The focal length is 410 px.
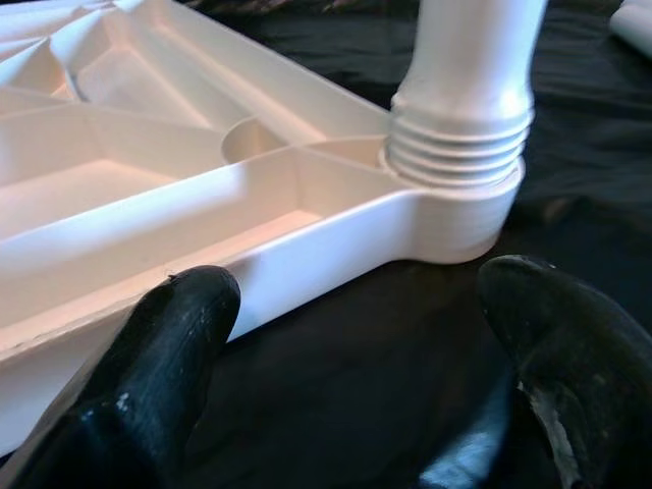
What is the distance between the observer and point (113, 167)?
20.7 cm

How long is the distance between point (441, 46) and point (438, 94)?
0.52 inches

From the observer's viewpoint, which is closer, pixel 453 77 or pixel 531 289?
pixel 531 289

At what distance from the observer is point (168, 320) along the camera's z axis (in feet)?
0.228

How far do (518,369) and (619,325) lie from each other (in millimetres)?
26

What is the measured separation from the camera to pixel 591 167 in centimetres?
19.3

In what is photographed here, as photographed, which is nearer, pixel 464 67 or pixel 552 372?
pixel 552 372

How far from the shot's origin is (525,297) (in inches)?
3.20

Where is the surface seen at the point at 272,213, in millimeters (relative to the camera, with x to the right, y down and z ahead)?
(-22, -11, 170)

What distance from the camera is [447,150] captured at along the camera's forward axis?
0.425 feet

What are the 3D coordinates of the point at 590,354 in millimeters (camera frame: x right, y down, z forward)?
(41, 18, 64)

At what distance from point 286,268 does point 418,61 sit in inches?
3.00

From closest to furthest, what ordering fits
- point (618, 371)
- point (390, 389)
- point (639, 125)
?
point (618, 371) < point (390, 389) < point (639, 125)

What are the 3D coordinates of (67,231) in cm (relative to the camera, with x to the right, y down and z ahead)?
(-8.4, -0.2, 13.4)

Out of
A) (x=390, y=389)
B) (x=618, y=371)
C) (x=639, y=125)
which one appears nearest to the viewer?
(x=618, y=371)

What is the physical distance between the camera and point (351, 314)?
0.453 feet

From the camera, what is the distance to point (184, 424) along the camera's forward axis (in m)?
0.069

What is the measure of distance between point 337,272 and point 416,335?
0.032 m

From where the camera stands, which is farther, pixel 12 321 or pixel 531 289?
pixel 12 321

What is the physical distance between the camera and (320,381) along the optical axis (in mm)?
118

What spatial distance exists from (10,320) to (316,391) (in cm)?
10.2

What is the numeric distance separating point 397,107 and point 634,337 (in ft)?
0.325

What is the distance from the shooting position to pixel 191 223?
0.154 metres
